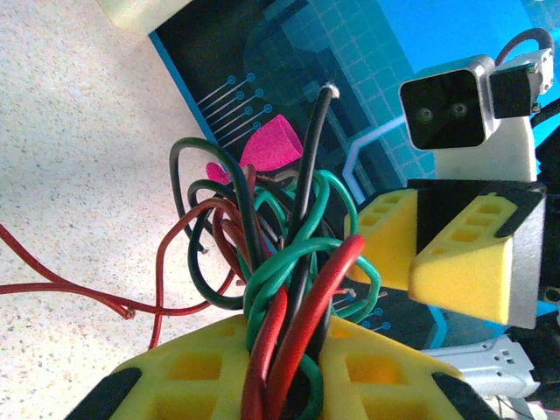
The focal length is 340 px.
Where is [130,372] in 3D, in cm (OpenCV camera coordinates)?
(-2.8, 3.1, 6.4)

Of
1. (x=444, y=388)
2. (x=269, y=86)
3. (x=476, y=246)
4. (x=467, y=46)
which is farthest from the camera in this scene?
(x=269, y=86)

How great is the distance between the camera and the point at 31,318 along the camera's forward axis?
26.7 centimetres

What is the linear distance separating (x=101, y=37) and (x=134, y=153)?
8.55 inches

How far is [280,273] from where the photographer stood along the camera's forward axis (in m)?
0.074

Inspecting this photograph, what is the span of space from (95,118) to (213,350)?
453mm

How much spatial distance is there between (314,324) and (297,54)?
697mm

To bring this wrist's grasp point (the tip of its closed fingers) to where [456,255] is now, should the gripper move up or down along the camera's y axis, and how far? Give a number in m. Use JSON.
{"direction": "up", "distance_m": 0.018}

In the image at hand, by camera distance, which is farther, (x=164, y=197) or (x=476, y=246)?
(x=164, y=197)

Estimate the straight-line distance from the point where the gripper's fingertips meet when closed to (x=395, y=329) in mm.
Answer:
738

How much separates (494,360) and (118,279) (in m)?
0.453

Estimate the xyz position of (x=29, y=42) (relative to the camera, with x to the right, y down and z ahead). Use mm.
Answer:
(-296, -197, 398)

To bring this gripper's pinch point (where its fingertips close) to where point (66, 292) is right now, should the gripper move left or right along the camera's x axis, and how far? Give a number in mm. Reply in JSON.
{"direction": "left", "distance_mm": 191}

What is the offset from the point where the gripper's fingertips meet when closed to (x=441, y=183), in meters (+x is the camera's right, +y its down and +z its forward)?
(0.090, -0.049, 0.098)

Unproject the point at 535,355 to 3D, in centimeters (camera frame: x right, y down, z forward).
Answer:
(31.5, 18.0, 41.5)

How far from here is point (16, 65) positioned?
0.367m

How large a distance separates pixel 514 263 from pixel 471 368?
367mm

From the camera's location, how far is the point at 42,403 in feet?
0.812

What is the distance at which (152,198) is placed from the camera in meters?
0.463

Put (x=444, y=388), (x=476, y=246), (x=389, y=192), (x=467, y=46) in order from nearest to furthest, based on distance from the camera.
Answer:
(x=444, y=388) → (x=476, y=246) → (x=389, y=192) → (x=467, y=46)

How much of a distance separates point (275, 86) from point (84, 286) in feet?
1.746

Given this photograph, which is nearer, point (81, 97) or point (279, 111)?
point (81, 97)

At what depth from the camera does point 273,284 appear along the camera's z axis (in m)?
0.073

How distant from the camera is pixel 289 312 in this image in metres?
0.071

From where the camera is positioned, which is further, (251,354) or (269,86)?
(269,86)

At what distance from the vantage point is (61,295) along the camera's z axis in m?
0.295

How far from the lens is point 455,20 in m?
0.595
